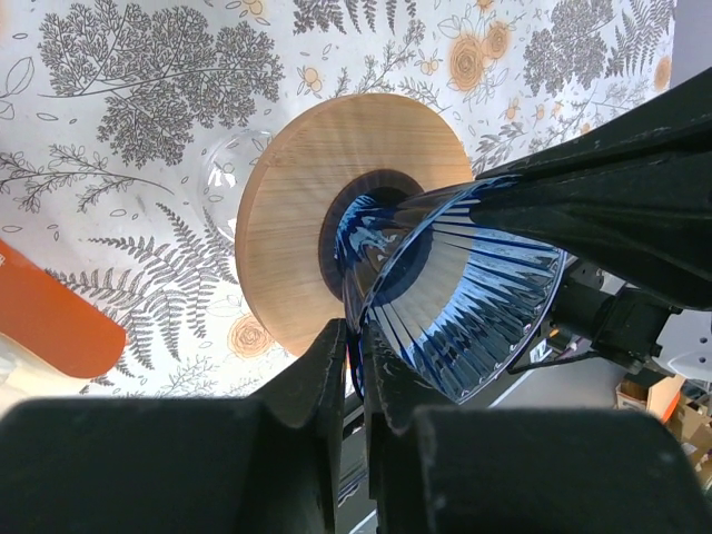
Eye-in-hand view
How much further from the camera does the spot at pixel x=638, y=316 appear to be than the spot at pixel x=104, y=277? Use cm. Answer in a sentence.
The distance from the camera to the spot at pixel x=638, y=316 exceeds that to the spot at pixel x=104, y=277 by 20.1 centimeters.
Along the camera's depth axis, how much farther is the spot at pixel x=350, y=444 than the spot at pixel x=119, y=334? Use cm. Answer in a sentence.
The front-to-back separation from the spot at pixel x=119, y=334 back to the spot at pixel x=350, y=444 is 16.1 centimeters.
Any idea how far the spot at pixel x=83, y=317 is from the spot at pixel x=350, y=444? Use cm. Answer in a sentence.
The direct distance between the spot at pixel x=83, y=317 and the spot at pixel x=350, y=444 works out to 27.8 centimeters.
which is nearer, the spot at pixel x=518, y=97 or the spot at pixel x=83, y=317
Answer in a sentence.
Between the spot at pixel x=518, y=97 and the spot at pixel x=83, y=317, the one closer to the camera is the spot at pixel x=83, y=317.
